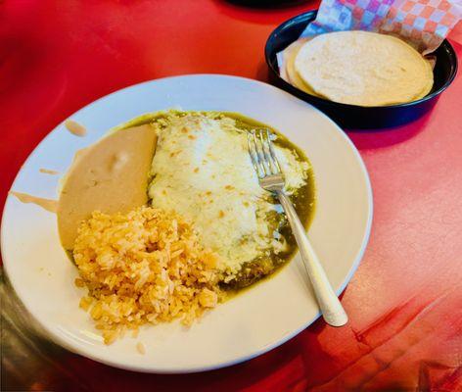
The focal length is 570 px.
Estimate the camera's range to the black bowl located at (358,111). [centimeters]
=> 58.1
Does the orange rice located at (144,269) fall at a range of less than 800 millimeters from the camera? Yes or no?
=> yes
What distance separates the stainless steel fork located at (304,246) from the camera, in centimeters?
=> 47.1
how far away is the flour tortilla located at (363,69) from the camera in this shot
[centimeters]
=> 64.6
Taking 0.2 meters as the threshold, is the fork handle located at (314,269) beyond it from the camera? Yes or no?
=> yes
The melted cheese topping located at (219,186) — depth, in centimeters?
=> 53.3
